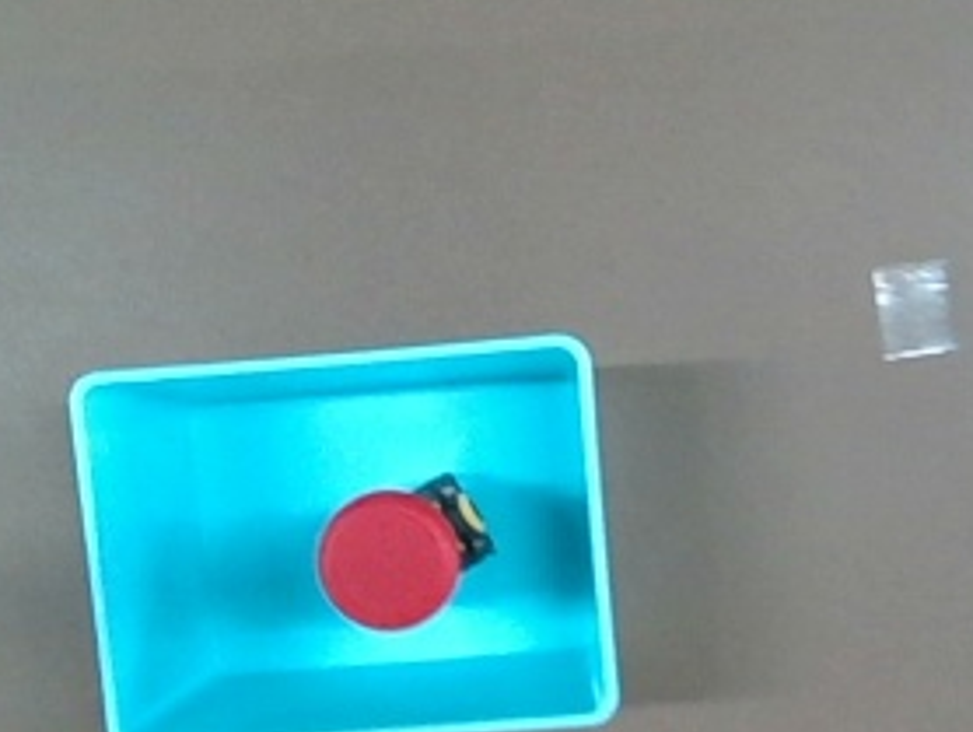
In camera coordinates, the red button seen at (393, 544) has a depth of 366 millimeters.
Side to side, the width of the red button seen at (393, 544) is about 38 millimeters.
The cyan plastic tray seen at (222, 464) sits 440 millimeters from the camera.
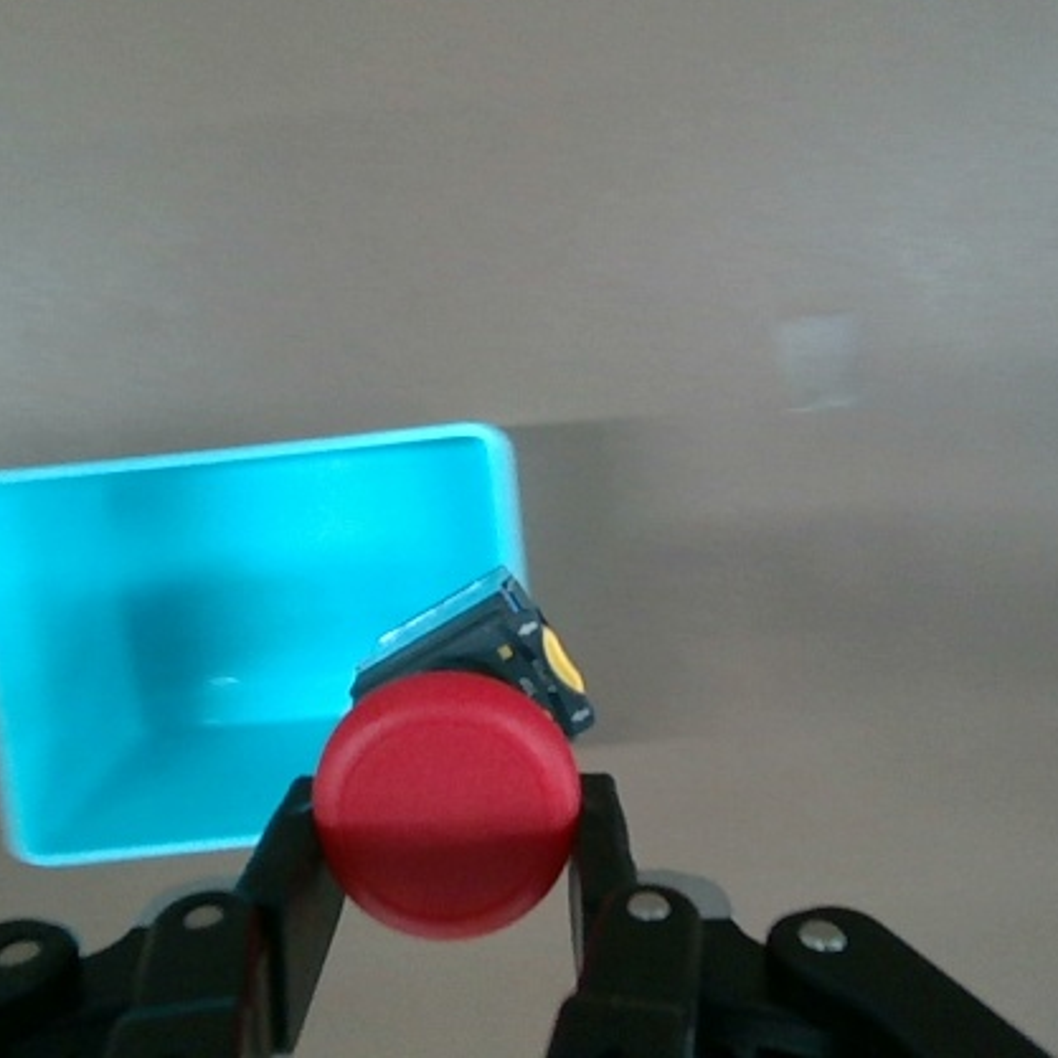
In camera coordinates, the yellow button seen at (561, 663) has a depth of 177 millimeters.
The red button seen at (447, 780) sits 137 millimeters from the camera.
